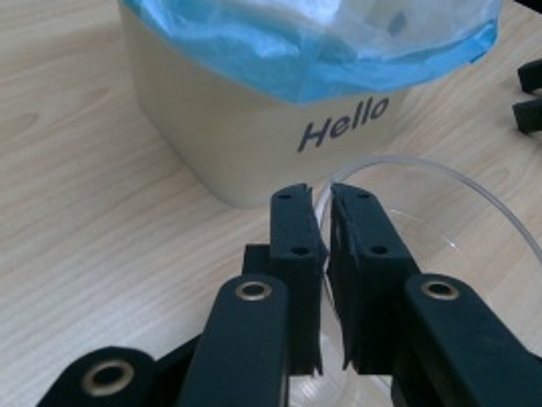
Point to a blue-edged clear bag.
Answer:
(303, 17)

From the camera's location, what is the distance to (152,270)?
222 mm

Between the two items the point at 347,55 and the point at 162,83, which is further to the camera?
the point at 162,83

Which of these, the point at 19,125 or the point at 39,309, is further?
the point at 19,125

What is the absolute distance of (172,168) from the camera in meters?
0.267

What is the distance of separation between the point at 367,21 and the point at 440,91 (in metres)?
0.213

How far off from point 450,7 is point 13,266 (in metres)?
0.241

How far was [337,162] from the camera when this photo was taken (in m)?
0.274

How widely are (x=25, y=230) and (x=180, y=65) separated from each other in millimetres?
118

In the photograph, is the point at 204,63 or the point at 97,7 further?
the point at 97,7

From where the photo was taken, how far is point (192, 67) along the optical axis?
0.195 meters

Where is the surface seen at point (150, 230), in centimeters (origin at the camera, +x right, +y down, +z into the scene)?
(-6.5, 1.5, 23.7)

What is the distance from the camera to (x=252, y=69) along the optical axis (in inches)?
5.80

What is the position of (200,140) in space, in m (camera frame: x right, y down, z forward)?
(-0.037, -0.034, 0.233)

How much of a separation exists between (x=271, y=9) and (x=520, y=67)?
1.018ft

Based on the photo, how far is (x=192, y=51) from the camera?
0.486ft

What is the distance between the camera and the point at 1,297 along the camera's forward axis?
203 millimetres

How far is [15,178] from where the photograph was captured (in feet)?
0.812
